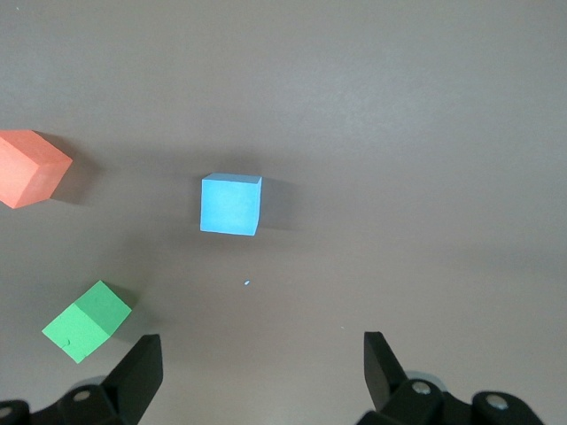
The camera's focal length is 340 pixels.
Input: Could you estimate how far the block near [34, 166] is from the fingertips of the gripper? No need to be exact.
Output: 34 cm
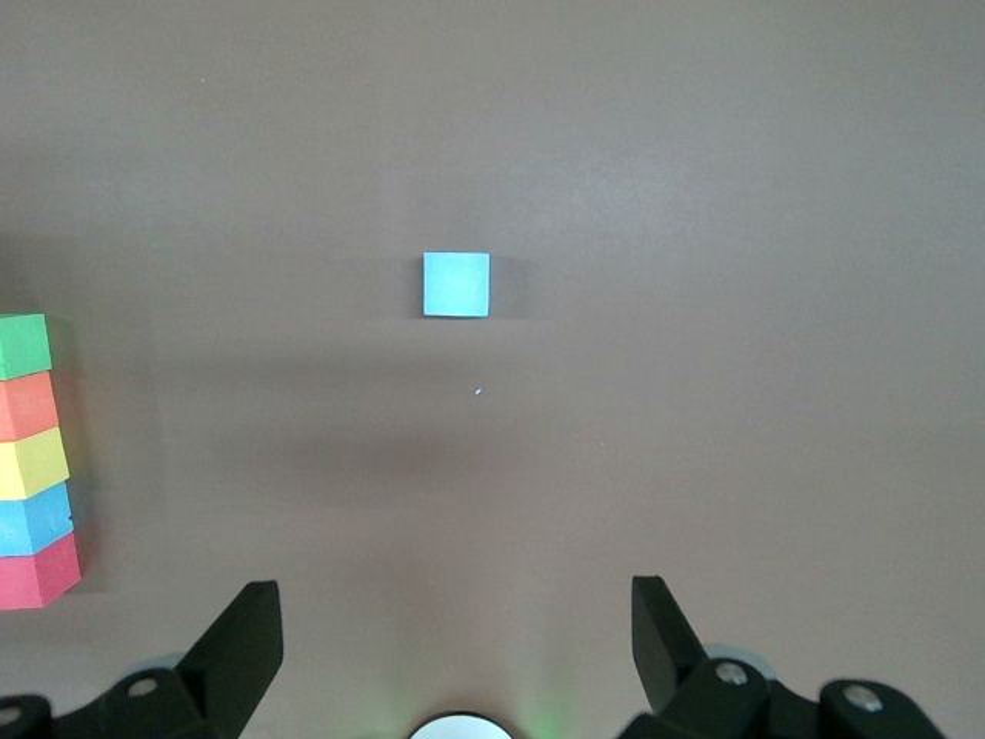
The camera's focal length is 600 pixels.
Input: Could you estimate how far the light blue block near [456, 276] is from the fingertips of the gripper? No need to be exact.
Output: 42 cm
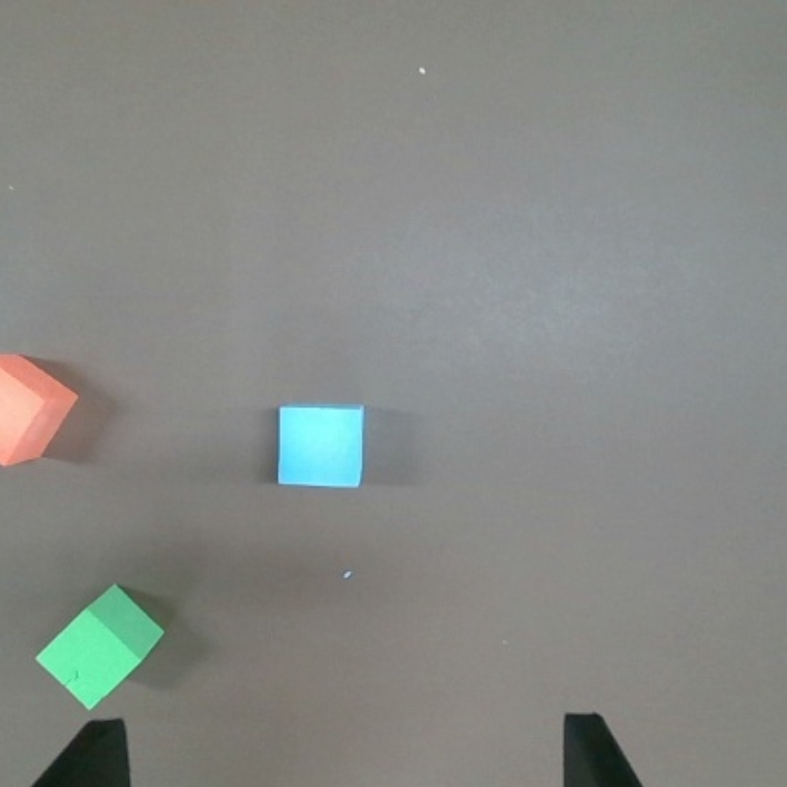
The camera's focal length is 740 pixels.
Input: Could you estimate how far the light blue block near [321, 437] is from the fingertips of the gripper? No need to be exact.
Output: 40 cm
